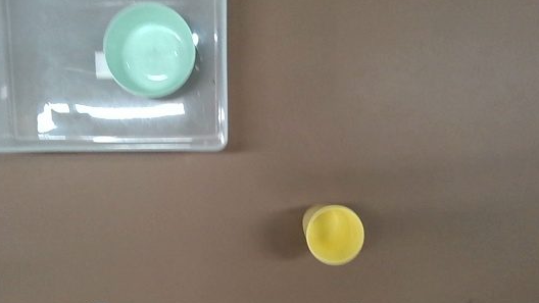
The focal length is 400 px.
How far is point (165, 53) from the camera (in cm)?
56.0
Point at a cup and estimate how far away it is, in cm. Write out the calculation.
Pixel: (334, 230)
Edges: (333, 205), (333, 264)
Apparent size = 264 − 205 = 59 px
Real size ≈ 7.9 cm
Depth = focal length × real size / apparent size = 400 × 7.9 / 59 = 53.6 cm
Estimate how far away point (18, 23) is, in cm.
54.6
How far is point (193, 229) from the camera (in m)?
0.589
